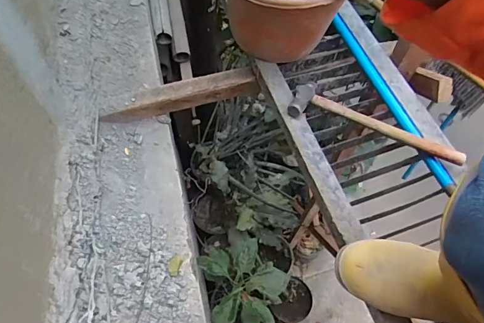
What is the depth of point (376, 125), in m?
0.675
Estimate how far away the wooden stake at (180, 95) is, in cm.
80.9
